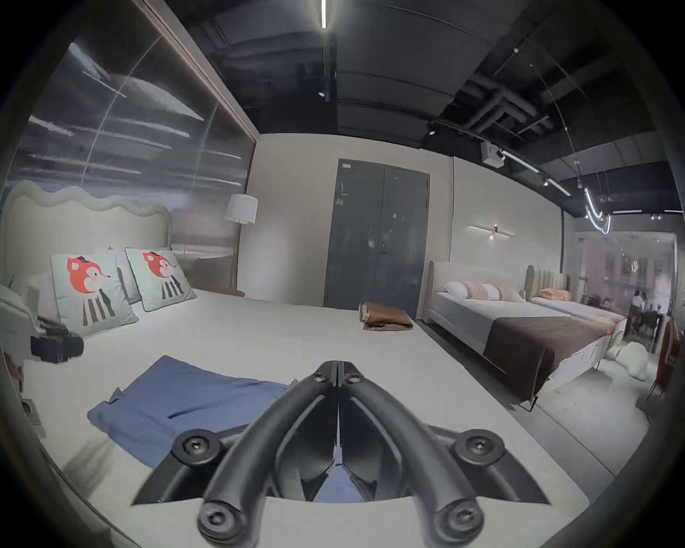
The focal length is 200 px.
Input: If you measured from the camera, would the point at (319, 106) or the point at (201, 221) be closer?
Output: The point at (201, 221).
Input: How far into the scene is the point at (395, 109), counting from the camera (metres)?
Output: Around 1.94 m.
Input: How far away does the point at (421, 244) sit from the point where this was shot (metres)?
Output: Around 2.93 m.
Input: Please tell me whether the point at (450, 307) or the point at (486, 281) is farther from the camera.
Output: The point at (486, 281).
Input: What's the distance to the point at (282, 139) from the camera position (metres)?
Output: Around 2.70 m.
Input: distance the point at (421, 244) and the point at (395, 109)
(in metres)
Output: Around 1.96 m.
